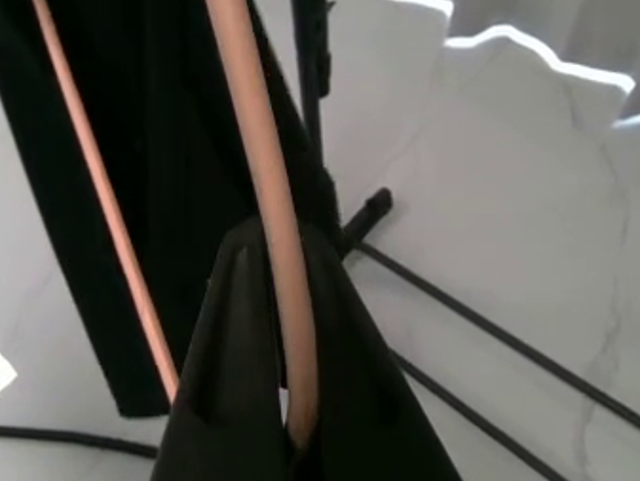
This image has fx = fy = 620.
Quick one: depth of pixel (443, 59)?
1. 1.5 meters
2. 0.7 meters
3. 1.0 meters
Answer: 1.
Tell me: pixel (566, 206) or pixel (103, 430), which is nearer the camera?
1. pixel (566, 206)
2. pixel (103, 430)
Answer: 2.
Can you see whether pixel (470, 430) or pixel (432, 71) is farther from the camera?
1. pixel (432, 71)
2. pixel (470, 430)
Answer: 1.
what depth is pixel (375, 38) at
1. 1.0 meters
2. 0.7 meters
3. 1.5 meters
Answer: 3.
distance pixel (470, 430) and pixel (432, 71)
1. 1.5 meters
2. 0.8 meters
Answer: 2.
